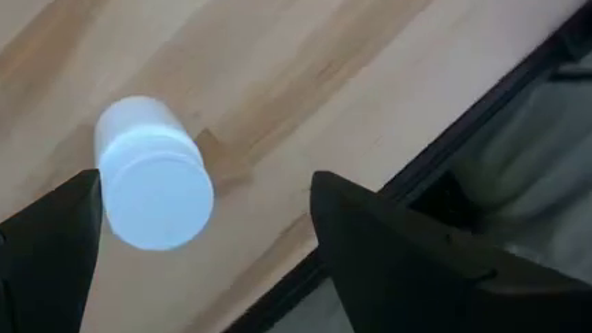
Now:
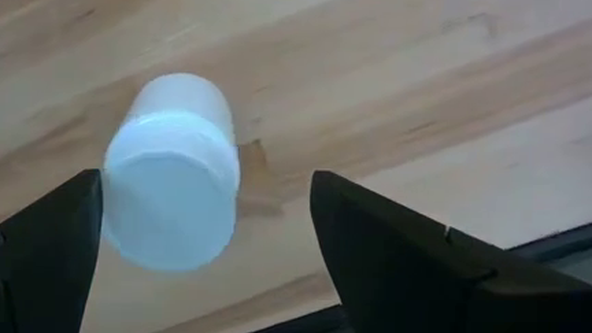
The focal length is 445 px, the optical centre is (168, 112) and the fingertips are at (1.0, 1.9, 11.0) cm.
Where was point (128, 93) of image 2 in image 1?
[87, 134]
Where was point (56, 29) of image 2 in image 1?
[9, 108]
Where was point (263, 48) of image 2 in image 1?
[177, 56]
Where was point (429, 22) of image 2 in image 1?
out of view
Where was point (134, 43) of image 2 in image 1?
[75, 93]
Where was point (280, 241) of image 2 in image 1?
[256, 202]
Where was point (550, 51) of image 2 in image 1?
out of view
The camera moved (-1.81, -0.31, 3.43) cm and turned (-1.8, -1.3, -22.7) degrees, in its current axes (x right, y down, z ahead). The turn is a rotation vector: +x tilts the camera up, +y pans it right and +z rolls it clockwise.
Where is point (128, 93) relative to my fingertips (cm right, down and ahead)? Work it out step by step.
In image 1: (87, 134)
Lens distortion: small
Corrected for the turn = (87, 134) rotated by (1.8, 1.3, 22.7) degrees = (98, 89)
Parallax in x = 98 − 128 = -30 px
Pixels from centre = 98 − 168 = -70 px
Depth = (focal length × move right − pixels from centre × move ahead) / parallax = (445 × (-1.81) − (-70) × 3.43) / (-30) = (-805.45 − (-240.1)) / (-30) = -565.35 / (-30) = 18.8 cm
Right of the camera = (x − centre x) × depth / focal length = (128 − 168) × 18.8 / 445 = -1.7 cm
Down from the camera = (y − centre y) × depth / focal length = (93 − 112) × 18.8 / 445 = -0.8 cm
Offset = (right, down, depth) − fingertips = (-1.7, -0.8, 18.8) − (1.0, 1.9, 11.0) = (-2.7, -2.7, 7.8) cm
Between the fingers? no
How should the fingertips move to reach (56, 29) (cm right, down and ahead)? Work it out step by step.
In image 1: (9, 108)
Lens distortion: small
Corrected for the turn = (9, 108) rotated by (1.8, 1.3, 22.7) degrees = (36, 36)
Parallax in x = 36 − 56 = -20 px
Pixels from centre = 36 − 168 = -132 px
Depth = (focal length × move right − pixels from centre × move ahead) / parallax = (445 × (-1.81) − (-132) × 3.43) / (-20) = (-805.45 − (-452.76)) / (-20) = -352.69 / (-20) = 17.6 cm
Right of the camera = (x − centre x) × depth / focal length = (56 − 168) × 17.6 / 445 = -4.4 cm
Down from the camera = (y − centre y) × depth / focal length = (29 − 112) × 17.6 / 445 = -3.3 cm
Offset = (right, down, depth) − fingertips = (-4.4, -3.3, 17.6) − (1.0, 1.9, 11.0) = (-5.4, -5.2, 6.6) cm
Between the fingers? no
